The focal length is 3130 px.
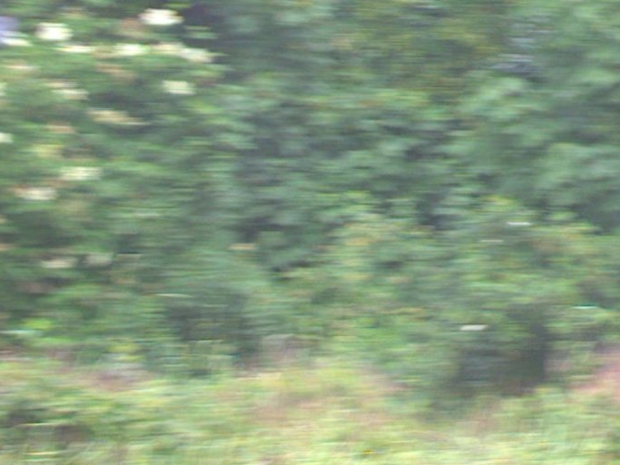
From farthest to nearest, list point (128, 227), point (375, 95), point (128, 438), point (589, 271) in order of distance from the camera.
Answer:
point (375, 95) > point (128, 227) > point (589, 271) > point (128, 438)

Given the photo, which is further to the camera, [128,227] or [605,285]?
[128,227]

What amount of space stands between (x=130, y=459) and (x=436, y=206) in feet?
31.4

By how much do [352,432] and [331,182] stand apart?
8.99 meters

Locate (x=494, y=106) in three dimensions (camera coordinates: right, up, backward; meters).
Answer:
(1.41, 0.96, -23.86)

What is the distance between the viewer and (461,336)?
20.9m

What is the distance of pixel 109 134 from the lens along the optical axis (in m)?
21.6

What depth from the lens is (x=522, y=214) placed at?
20.5 m

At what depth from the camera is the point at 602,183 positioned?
21.0 metres

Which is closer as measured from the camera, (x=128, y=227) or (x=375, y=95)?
(x=128, y=227)

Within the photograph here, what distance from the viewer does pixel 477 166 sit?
2315 centimetres

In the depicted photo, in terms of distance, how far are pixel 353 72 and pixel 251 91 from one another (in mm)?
1139

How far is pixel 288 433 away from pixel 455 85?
9.86 m

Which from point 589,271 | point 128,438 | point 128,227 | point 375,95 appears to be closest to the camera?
point 128,438

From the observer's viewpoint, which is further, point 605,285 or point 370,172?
point 370,172

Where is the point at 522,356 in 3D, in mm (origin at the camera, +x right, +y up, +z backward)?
(1389, -803, -20349)

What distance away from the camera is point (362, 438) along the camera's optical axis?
45.6 feet

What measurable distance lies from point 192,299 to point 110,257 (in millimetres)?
630

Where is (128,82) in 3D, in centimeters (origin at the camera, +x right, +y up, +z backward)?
(-123, 101, -2140)

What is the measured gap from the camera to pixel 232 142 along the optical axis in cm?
2397

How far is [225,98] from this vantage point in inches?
854

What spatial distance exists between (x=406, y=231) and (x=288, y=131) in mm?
2408

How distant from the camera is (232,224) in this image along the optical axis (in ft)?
78.2
